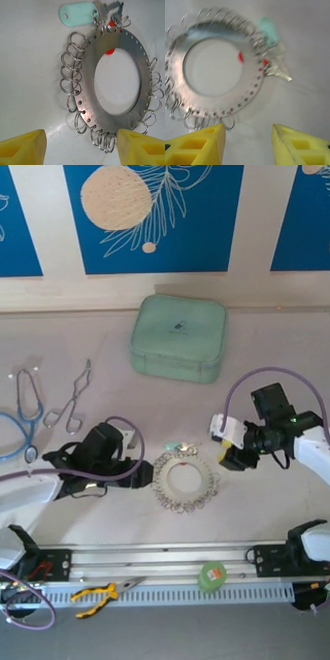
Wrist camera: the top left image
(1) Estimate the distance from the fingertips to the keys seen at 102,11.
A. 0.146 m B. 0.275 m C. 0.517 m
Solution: A
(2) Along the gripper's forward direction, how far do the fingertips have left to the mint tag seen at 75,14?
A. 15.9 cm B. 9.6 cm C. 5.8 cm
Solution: B
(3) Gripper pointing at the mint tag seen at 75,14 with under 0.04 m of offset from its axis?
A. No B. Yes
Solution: A
